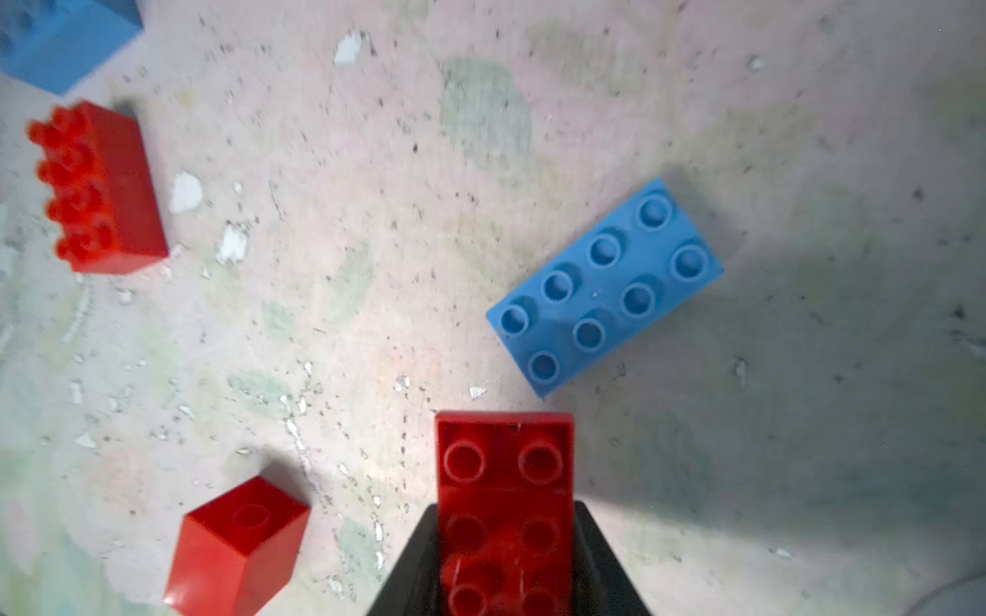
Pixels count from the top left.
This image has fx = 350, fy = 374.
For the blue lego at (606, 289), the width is 3.1 cm.
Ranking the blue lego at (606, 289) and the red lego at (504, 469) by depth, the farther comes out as the blue lego.
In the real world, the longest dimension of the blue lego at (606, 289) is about 6.3 cm.
